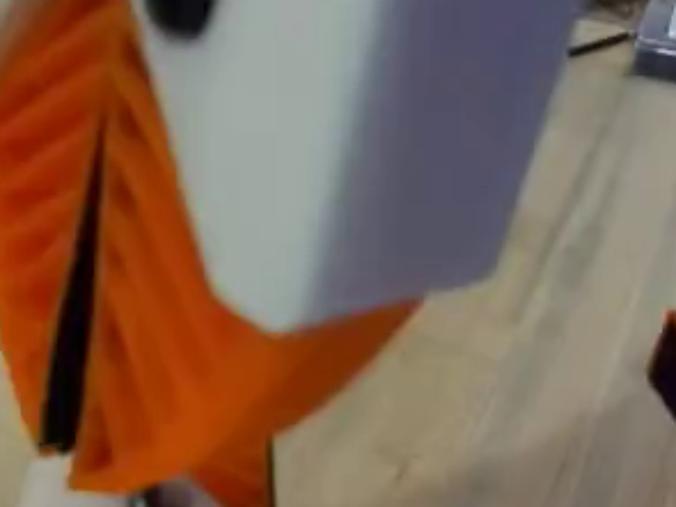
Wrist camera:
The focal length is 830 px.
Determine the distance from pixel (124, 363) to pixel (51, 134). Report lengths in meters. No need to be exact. ~0.04 m
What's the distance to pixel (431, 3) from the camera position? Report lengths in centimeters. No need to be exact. Around 8 cm.
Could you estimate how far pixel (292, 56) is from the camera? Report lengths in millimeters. Approximately 81 mm.
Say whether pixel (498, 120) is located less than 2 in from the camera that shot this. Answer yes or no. No
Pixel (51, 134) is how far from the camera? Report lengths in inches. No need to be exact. Around 5 in.
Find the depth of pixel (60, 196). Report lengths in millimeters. Close to 129 mm.
